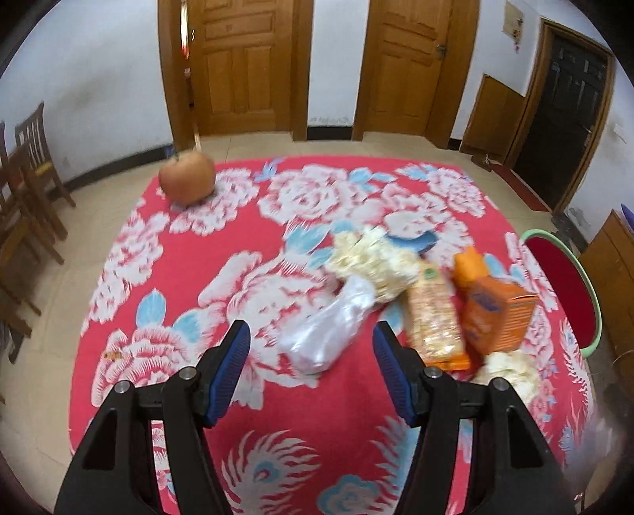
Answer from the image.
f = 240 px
The distance separating the apple at (187, 178) and the red floral tablecloth at (198, 257) is roughly 9.3 cm.
From the lens, the point at (345, 395) is about 14.5 cm away.
As far as I can tell, the apple at (187, 178) is 23.0 cm from the camera.
Of the long snack packet at (433, 316) and the point at (463, 113), the one sitting further away is the point at (463, 113).
From the viewpoint of this photo, the orange box at (494, 312) is 13.2 cm away.
